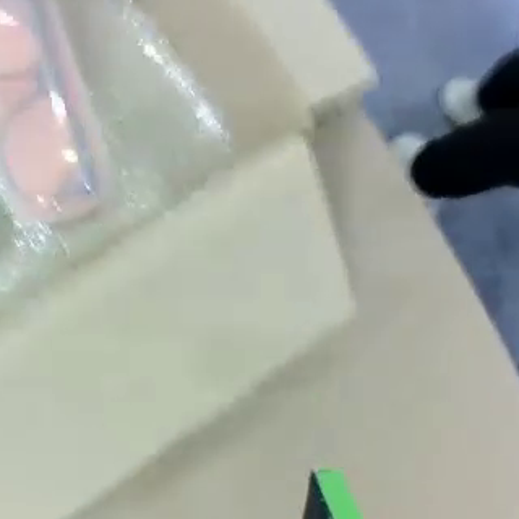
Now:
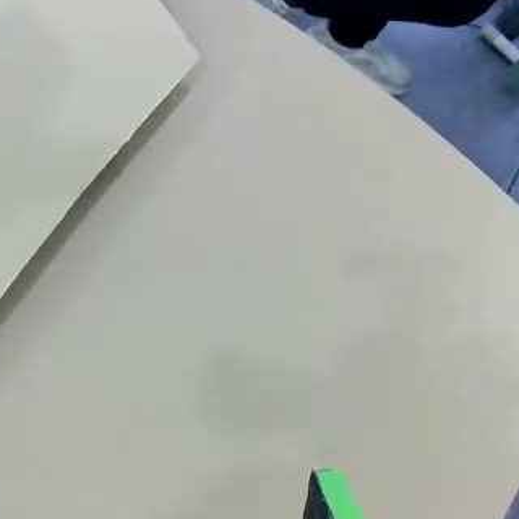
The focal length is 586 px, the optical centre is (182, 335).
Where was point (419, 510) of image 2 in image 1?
out of view
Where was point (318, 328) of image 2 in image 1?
out of view
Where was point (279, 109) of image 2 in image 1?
[407, 374]
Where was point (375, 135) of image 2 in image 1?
[484, 420]
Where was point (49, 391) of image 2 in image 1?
out of view
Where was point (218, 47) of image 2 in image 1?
[376, 281]
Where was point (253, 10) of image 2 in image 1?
[430, 239]
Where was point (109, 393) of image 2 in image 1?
out of view
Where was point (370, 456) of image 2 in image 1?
out of view
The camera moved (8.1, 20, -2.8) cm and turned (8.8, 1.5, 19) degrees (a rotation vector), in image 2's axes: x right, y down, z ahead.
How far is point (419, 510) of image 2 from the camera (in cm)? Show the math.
Same point in image 1: out of view, so can't triangulate
Estimated depth ~ 38.3 cm
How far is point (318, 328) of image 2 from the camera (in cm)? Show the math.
Same point in image 1: out of view, so can't triangulate
Estimated depth ~ 38.8 cm
